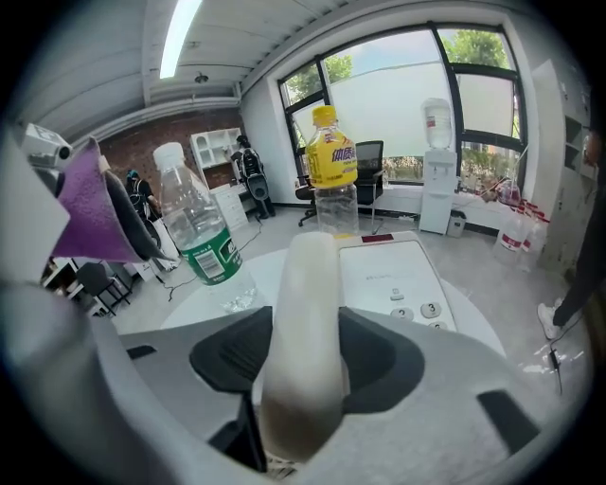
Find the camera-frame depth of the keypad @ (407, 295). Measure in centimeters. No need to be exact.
11cm
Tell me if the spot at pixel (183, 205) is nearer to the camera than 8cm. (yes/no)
no
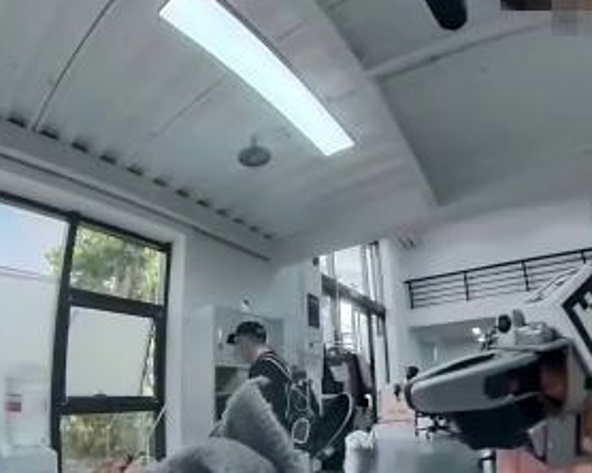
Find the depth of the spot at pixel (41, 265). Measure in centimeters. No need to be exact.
208cm
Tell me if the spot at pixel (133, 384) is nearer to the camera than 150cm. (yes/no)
no
